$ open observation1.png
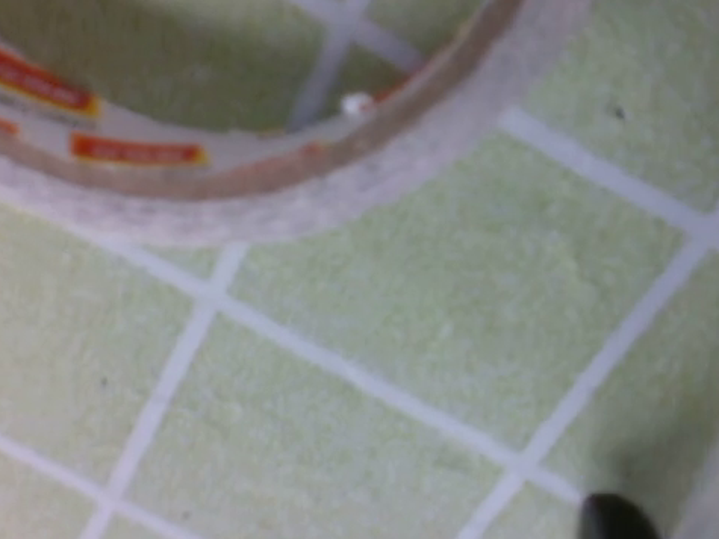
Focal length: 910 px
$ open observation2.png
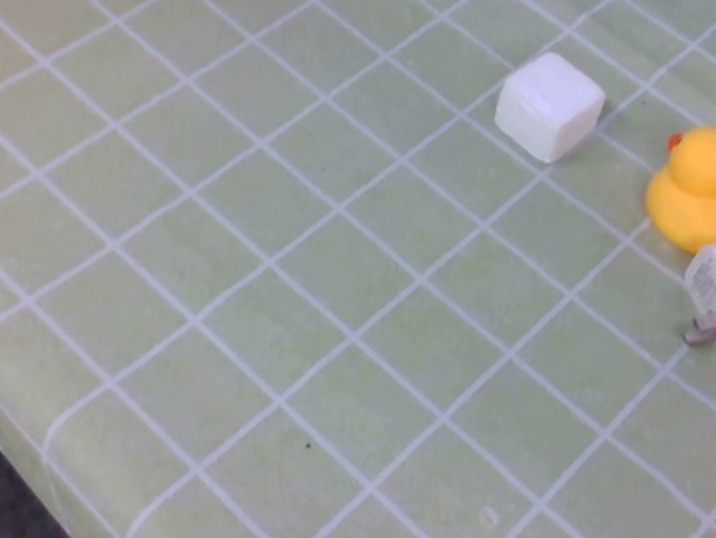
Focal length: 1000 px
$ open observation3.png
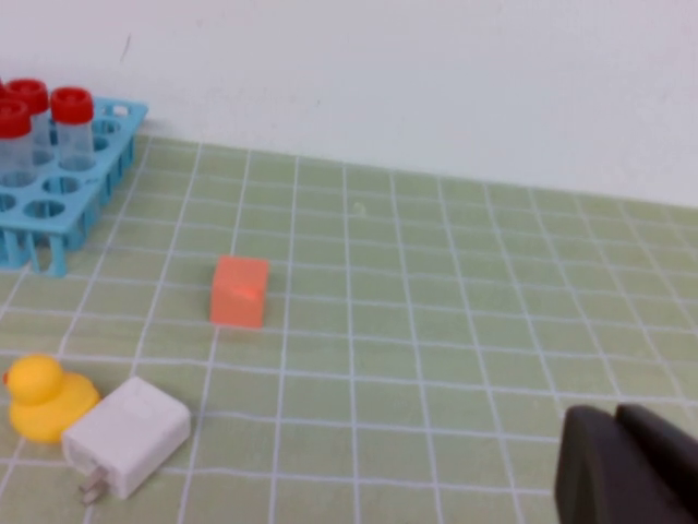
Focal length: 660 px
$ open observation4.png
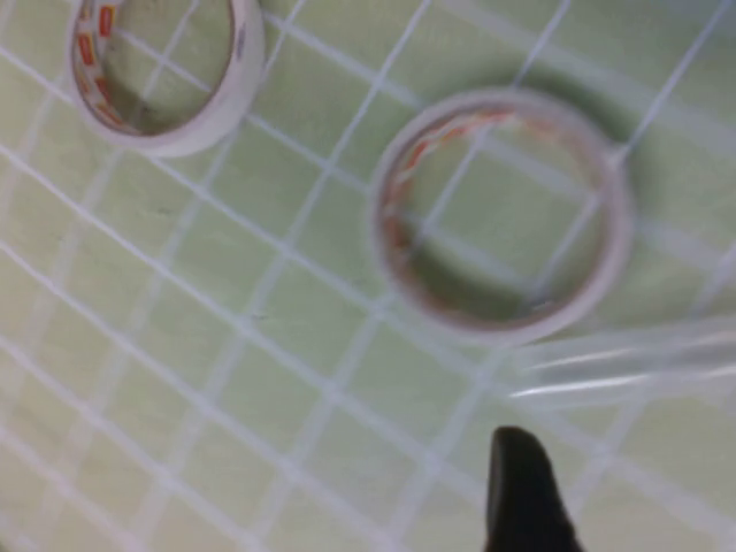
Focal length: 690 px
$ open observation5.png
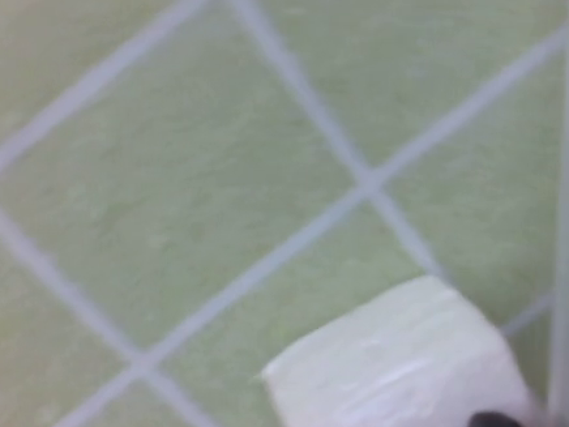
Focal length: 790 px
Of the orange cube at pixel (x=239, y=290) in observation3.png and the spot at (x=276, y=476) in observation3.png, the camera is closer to the spot at (x=276, y=476) in observation3.png.
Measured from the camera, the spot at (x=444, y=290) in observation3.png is 556 millimeters away.
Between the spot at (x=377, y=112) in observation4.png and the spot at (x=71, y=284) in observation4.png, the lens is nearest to the spot at (x=377, y=112) in observation4.png.
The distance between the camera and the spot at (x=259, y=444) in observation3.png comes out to 409 millimeters.
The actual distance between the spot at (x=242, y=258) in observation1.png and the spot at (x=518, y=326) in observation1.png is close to 43 millimeters.
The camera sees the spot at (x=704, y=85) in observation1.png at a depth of 117 millimeters.
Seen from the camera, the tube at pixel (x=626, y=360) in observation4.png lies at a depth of 269 millimeters.
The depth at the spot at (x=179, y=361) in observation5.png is 156 millimeters.
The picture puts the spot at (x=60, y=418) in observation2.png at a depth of 386 millimeters.
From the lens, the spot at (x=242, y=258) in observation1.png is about 140 millimeters away.
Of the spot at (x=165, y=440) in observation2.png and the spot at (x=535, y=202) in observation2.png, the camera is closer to the spot at (x=165, y=440) in observation2.png.
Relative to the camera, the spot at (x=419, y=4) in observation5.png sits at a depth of 146 millimeters.
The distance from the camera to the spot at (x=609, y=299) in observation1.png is 131 millimeters.
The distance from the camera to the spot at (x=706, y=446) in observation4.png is 257 millimeters.
